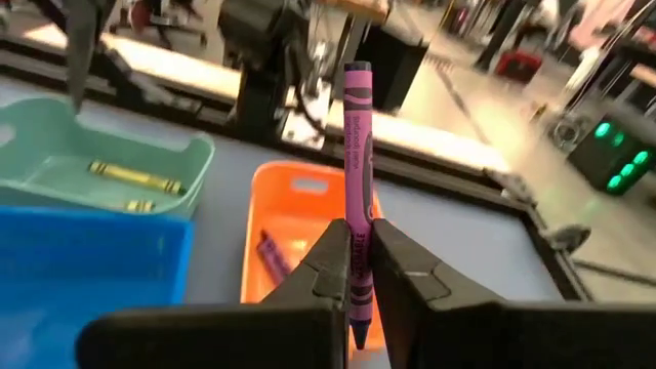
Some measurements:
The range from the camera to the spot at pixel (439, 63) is 156 inches.
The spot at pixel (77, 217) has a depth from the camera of 8 inches.
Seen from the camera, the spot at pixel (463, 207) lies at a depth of 17 inches.
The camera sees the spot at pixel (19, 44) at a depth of 16 inches.
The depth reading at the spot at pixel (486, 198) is 17 inches.
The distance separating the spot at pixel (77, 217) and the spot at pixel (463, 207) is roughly 15 inches.
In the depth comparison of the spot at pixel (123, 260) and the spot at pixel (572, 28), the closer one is the spot at pixel (123, 260).
